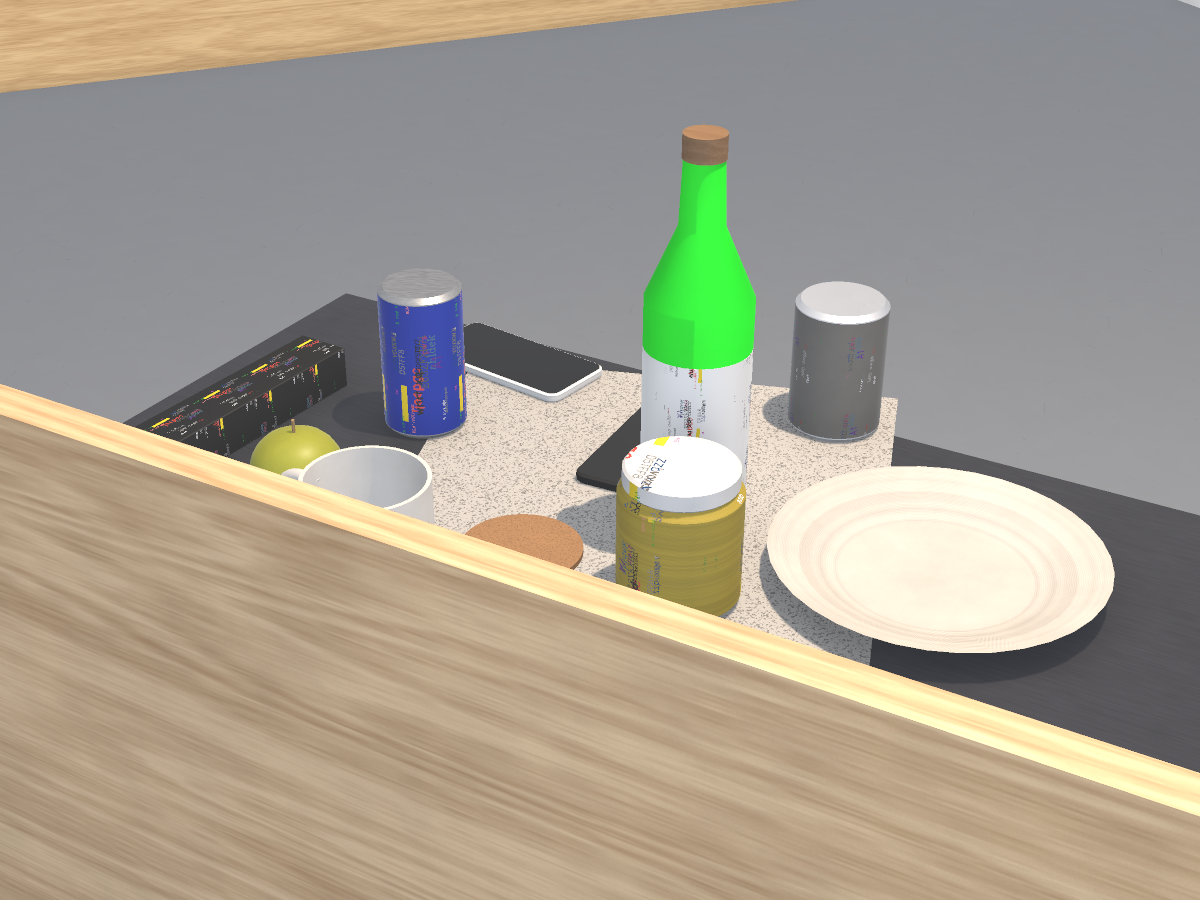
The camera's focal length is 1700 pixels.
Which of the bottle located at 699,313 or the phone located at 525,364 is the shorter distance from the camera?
The bottle is the nearer one.
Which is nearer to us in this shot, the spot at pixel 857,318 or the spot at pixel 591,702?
Going with the spot at pixel 591,702.
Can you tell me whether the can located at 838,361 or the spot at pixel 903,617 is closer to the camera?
It looks like the spot at pixel 903,617 is nearer.
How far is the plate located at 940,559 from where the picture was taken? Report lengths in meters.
I'd say 1.20m.
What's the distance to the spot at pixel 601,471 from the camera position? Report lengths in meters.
About 1.30m.
